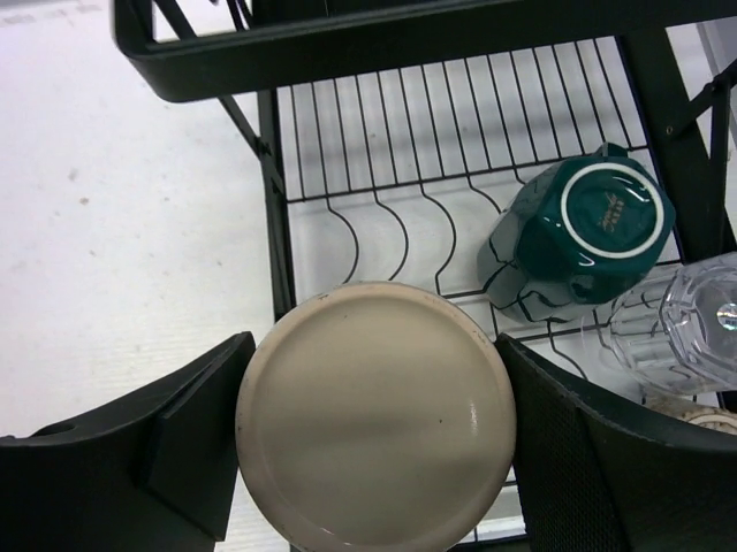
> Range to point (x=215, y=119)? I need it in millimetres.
382 mm
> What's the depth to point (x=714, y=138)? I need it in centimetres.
26.4 cm
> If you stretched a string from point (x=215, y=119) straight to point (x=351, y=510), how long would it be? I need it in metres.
0.361 m
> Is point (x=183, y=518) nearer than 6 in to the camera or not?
yes
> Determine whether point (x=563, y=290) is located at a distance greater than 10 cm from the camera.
yes
